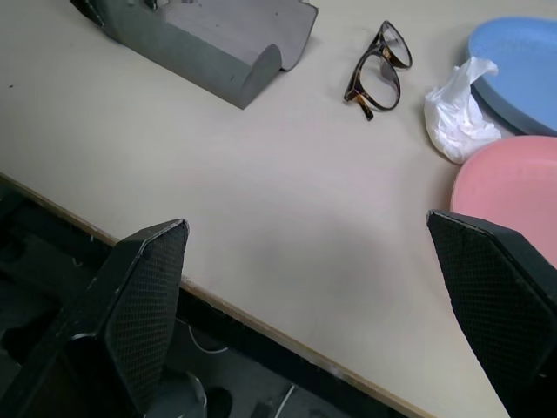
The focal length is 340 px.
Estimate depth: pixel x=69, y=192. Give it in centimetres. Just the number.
21.3
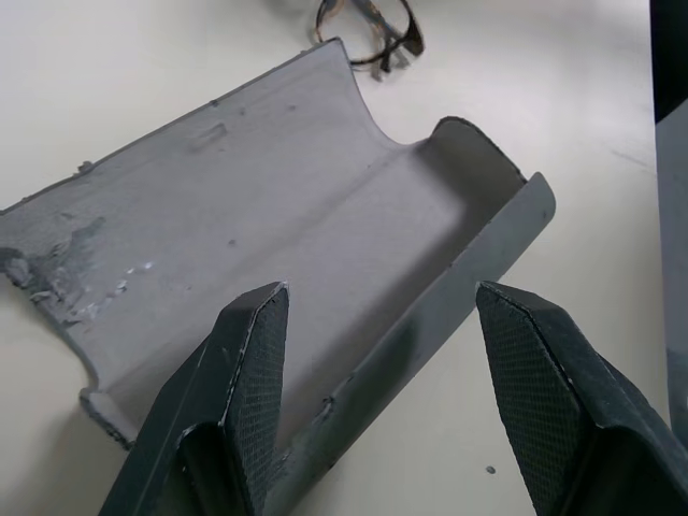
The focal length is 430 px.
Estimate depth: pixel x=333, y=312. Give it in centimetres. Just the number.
14.9
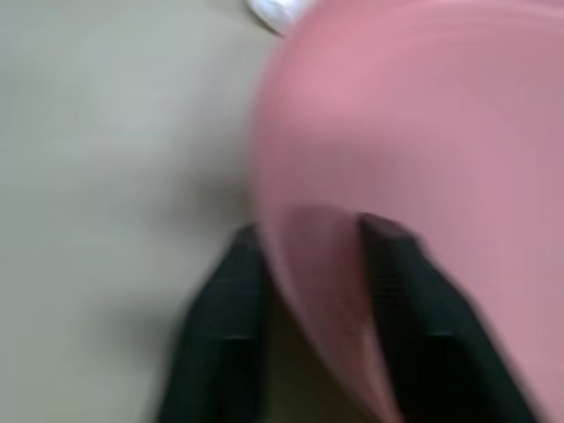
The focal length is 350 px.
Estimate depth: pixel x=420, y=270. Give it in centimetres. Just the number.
7.0
